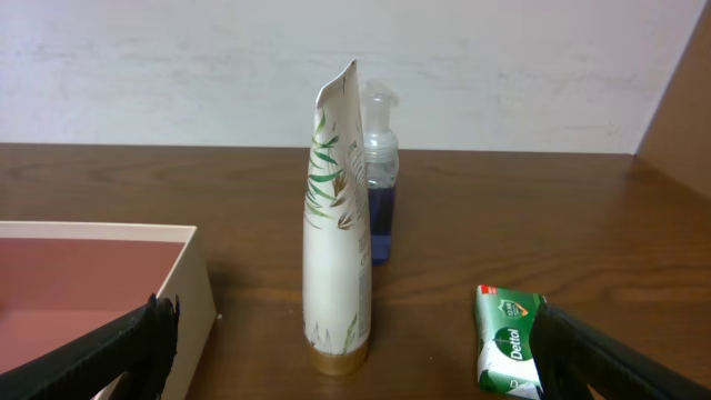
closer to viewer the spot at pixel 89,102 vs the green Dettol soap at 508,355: The green Dettol soap at 508,355
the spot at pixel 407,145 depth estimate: 61.5 cm
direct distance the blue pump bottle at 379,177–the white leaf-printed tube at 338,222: 12.9 cm
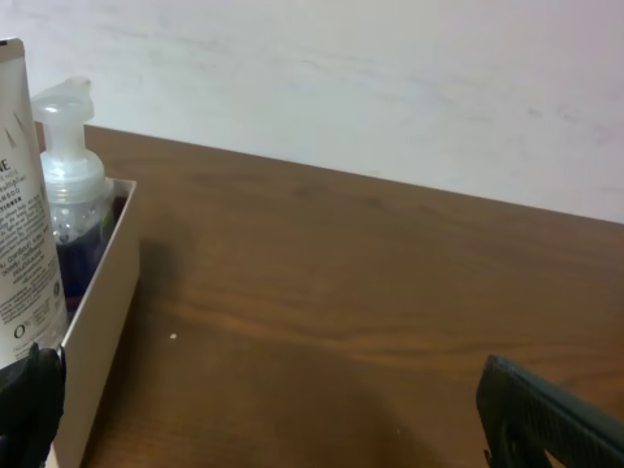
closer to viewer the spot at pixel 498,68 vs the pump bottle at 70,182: The pump bottle at 70,182
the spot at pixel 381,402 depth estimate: 30.4 cm
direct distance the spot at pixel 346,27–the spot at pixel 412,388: 41.4 cm
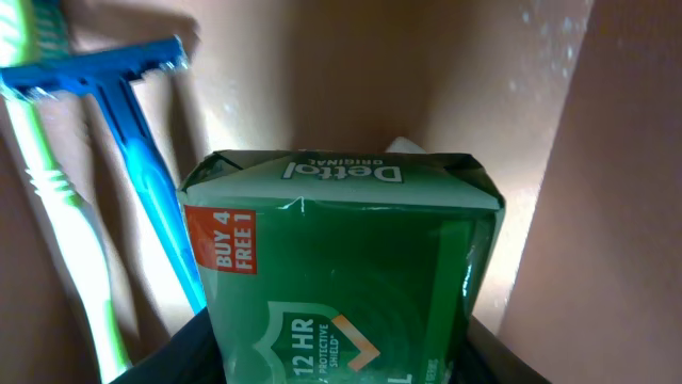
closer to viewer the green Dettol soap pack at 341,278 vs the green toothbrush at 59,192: The green Dettol soap pack
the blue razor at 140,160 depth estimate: 9.3 cm
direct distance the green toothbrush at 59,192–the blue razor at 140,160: 3.1 cm
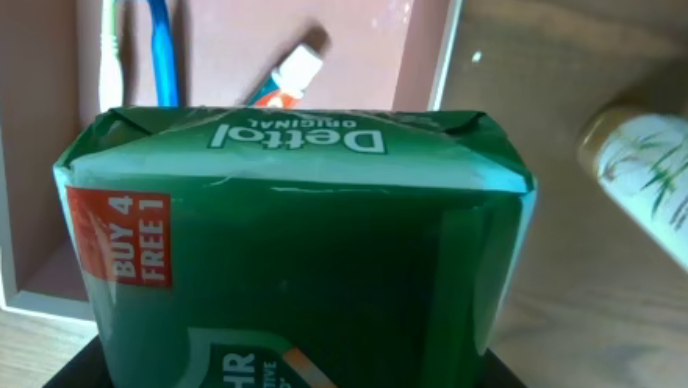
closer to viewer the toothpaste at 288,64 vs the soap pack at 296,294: The soap pack
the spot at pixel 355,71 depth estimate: 28.8 cm
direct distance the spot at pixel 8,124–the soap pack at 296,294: 22.4 cm
